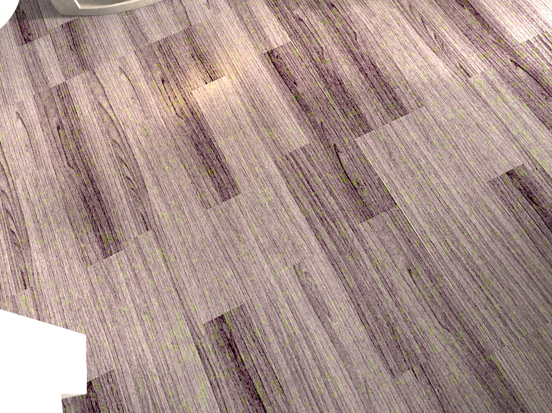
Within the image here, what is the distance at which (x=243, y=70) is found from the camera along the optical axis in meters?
1.55

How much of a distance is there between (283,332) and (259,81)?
777 millimetres

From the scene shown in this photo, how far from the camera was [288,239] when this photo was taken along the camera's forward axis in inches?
51.6

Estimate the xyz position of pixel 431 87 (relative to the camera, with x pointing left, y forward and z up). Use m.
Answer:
(-0.47, 1.45, 0.36)

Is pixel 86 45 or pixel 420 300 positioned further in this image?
pixel 86 45

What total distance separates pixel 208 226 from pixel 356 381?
555 mm

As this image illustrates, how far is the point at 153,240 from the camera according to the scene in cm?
135

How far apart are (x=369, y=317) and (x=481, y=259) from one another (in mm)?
324

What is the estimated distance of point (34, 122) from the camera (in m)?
1.56

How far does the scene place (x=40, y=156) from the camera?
1503mm

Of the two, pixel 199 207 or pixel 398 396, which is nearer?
pixel 398 396

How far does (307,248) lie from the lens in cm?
130

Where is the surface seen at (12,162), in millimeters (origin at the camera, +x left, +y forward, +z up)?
(822, 1507, 139)

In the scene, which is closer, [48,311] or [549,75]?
[48,311]

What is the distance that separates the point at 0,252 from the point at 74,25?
839 millimetres

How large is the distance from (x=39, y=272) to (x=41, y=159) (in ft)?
1.19

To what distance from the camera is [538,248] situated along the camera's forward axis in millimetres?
1230

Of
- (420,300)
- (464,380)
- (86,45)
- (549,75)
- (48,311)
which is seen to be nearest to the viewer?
(464,380)

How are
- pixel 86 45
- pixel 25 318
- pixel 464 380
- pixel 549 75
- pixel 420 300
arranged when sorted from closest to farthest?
pixel 25 318 < pixel 464 380 < pixel 420 300 < pixel 549 75 < pixel 86 45

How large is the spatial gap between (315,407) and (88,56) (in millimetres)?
1324

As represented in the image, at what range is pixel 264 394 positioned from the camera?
117cm

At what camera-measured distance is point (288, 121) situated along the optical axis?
1454 mm

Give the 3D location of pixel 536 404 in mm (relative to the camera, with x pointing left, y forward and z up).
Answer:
(-584, 1101, -445)
